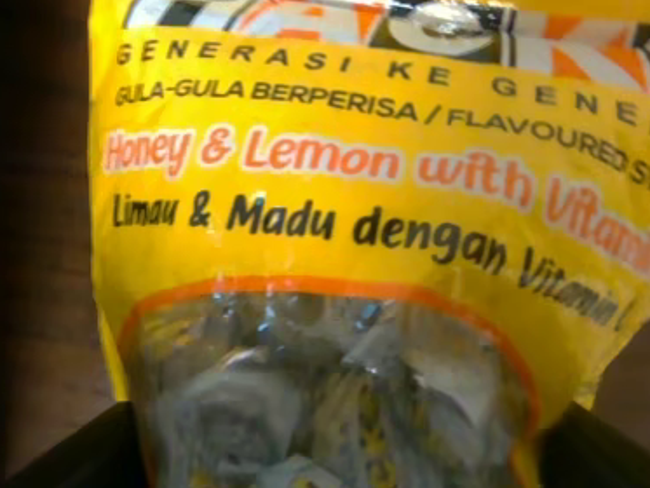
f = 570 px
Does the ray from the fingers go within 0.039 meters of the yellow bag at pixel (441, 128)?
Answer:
No.
